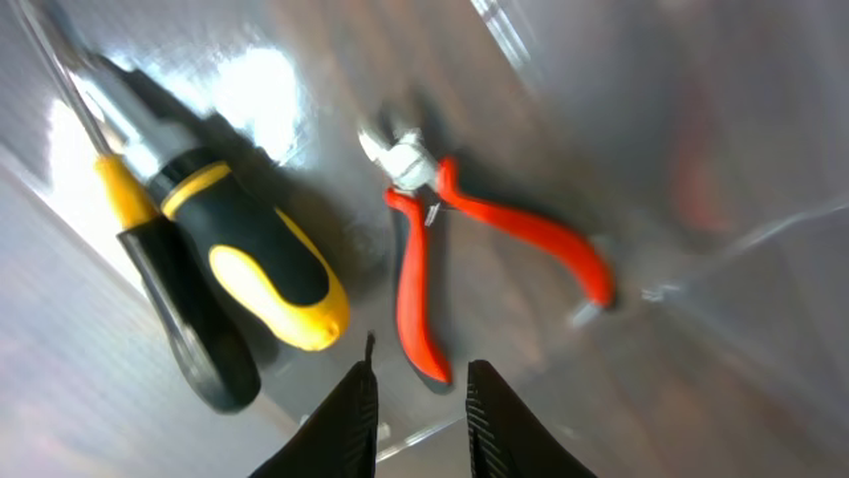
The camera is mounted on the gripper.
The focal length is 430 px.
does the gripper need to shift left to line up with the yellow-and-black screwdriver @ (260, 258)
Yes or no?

Yes

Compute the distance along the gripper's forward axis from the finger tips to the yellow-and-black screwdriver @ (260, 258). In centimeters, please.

4.8 centimeters

